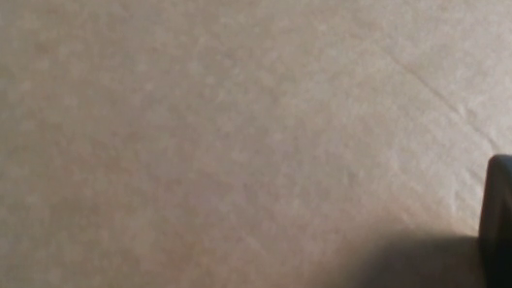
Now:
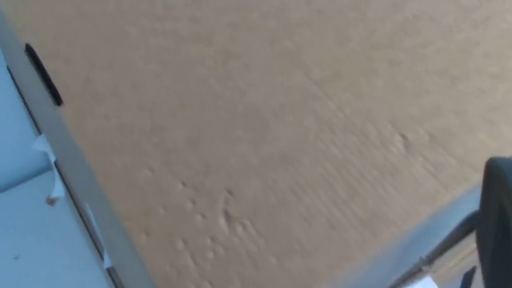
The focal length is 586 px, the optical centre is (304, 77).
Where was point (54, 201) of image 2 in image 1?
out of view
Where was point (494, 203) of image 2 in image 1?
on the gripper
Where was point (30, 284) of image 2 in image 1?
out of view
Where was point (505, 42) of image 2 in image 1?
out of view
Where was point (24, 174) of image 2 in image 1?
out of view
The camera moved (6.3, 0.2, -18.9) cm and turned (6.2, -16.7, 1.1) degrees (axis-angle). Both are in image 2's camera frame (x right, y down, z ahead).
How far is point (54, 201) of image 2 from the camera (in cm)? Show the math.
In image 1: out of view, so can't triangulate
Estimated depth: about 57.6 cm
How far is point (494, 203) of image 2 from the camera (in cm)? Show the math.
In image 1: it moves with the camera, so can't triangulate
Estimated depth: about 10.8 cm
